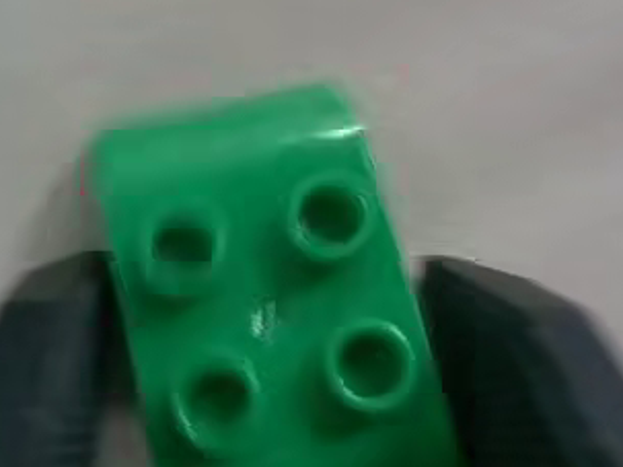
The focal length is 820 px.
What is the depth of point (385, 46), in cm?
11.4
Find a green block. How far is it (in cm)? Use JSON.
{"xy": [297, 412], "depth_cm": 8.4}
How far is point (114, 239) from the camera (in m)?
0.09
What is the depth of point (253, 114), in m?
0.10
